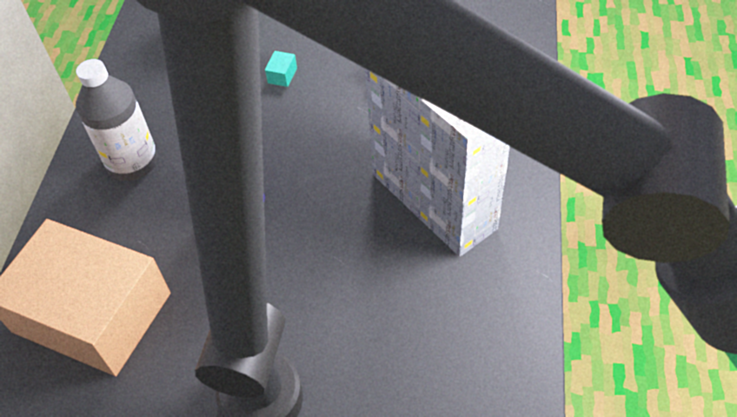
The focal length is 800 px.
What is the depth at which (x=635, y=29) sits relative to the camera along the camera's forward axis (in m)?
2.12

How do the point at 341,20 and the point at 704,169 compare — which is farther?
the point at 704,169

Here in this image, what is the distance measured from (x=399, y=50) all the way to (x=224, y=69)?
0.09 meters

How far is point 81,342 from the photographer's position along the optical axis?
79.0 centimetres

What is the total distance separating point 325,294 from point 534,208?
26.7 cm

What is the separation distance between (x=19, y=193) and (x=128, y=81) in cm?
64.4

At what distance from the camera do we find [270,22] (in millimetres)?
1156

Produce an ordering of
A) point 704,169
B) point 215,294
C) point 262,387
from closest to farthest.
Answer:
point 704,169
point 215,294
point 262,387

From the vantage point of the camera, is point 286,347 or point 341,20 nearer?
point 341,20

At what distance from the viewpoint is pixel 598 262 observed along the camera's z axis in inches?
67.18

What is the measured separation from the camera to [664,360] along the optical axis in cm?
156.7

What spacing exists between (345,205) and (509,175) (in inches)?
7.98

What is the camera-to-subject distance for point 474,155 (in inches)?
30.24

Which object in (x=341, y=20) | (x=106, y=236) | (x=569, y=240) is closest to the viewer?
(x=341, y=20)

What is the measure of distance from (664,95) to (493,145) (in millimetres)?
347

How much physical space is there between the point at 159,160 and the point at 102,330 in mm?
288

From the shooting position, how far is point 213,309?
61.6 centimetres

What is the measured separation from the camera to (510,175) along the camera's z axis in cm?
96.9

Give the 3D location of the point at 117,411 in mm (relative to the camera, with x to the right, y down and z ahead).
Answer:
(-256, 207, 816)

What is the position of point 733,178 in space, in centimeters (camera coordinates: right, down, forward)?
(83.0, -6.8, 181.9)

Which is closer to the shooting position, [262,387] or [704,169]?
[704,169]

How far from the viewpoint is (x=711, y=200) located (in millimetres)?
398

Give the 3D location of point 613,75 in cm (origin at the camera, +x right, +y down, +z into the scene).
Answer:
(62.1, -33.9, 202.9)
